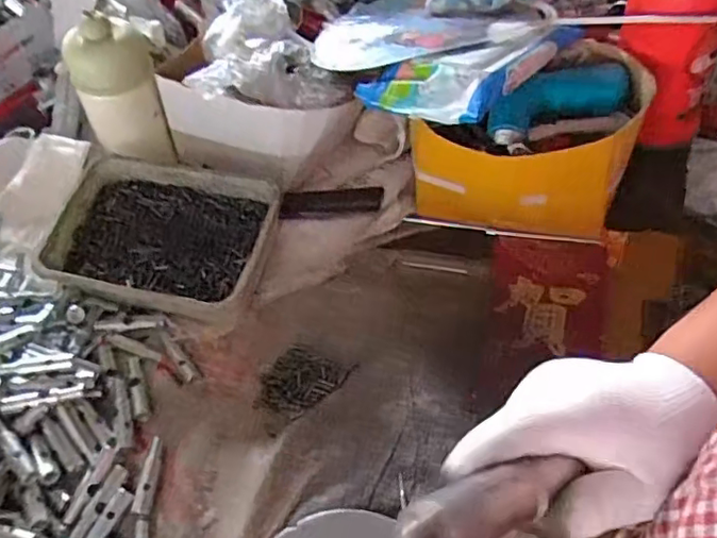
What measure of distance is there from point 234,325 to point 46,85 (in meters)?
0.388

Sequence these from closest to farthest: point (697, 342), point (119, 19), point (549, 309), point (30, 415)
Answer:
1. point (697, 342)
2. point (30, 415)
3. point (549, 309)
4. point (119, 19)

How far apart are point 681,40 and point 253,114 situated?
1.095 ft

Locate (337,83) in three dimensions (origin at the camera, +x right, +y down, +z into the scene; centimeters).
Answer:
(-1.8, -16.2, 54.9)

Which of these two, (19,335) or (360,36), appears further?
(360,36)

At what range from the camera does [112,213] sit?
1.738 feet

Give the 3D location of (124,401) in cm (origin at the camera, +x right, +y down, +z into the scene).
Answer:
(-16.3, 9.3, 43.8)

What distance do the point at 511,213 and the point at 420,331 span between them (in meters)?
0.122

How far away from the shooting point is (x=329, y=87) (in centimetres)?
55.8

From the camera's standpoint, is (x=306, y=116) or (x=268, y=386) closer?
(x=268, y=386)

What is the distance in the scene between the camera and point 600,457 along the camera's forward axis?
28.5cm

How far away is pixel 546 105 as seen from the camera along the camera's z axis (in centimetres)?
48.8

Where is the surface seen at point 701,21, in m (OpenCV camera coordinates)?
(0.250, -0.180, 0.458)

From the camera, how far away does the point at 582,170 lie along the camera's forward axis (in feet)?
1.493

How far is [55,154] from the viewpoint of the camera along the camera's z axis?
554mm

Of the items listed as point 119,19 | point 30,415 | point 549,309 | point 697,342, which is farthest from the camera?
point 119,19

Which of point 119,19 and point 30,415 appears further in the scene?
point 119,19

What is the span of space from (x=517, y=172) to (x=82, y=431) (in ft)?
1.163

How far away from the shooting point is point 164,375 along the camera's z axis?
1.504 feet

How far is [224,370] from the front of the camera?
0.461 metres

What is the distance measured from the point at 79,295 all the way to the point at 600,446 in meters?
0.393

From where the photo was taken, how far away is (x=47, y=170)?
553 millimetres

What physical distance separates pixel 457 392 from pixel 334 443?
0.092 metres
